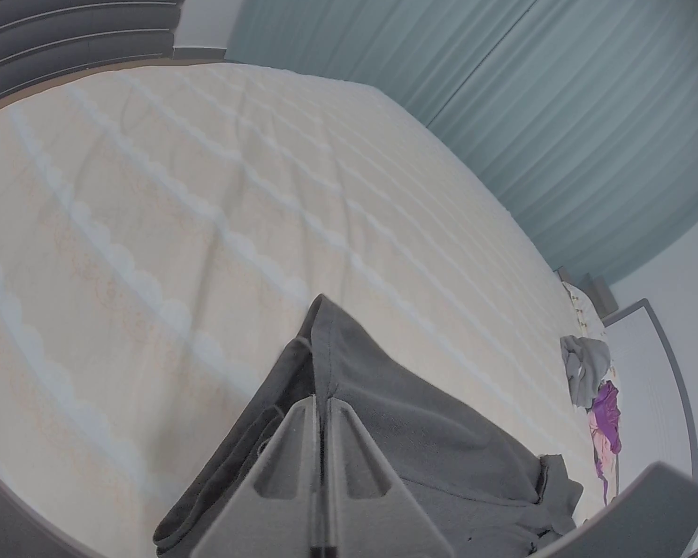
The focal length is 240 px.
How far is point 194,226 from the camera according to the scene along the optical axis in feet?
0.527

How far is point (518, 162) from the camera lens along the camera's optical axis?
1181 millimetres

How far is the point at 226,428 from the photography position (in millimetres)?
114

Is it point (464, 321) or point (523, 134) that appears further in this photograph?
point (523, 134)

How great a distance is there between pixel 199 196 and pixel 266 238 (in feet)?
0.224

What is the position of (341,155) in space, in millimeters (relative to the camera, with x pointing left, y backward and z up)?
(8, -355, 193)

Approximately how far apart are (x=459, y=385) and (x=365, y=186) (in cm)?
28.1

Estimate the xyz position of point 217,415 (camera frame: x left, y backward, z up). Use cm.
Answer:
(7.3, -11.4, -7.8)

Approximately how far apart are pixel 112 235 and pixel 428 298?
12.15 inches

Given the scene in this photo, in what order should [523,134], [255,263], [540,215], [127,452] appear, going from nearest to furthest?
[127,452], [255,263], [523,134], [540,215]

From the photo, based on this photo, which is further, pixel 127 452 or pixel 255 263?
pixel 255 263

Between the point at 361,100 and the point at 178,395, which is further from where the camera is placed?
the point at 361,100

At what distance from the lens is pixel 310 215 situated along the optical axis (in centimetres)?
24.0

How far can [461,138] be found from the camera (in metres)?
1.241

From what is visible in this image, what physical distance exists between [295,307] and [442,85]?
1.550 meters

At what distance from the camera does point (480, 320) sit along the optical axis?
1.102 ft

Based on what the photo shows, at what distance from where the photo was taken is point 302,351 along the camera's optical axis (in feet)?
0.511

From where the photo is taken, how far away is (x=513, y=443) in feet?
0.748

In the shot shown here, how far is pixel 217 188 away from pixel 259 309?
11.9 centimetres

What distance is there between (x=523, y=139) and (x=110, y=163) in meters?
1.669

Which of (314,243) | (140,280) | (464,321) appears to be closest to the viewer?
(140,280)

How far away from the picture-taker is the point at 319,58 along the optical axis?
1.237 meters

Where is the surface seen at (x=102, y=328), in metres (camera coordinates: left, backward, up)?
(0.138, -0.095, -0.028)
